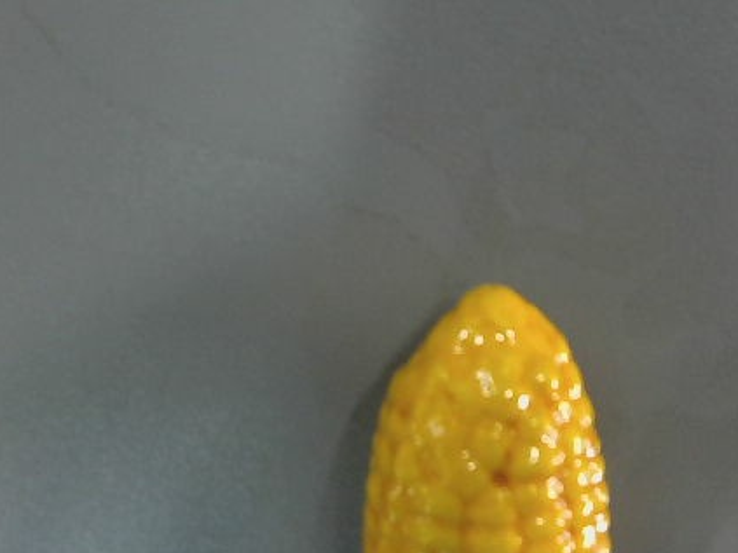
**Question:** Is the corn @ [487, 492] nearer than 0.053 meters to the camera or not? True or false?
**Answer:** False.

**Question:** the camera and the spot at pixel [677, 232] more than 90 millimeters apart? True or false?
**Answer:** True.

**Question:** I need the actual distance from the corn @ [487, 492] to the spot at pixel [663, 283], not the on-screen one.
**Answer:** ~4.8 centimeters.

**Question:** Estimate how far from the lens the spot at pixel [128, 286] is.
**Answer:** ~14.4 centimeters.

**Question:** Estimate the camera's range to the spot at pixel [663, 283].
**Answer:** ~13.8 centimeters.

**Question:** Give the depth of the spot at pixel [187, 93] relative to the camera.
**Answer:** ~13.1 centimeters.

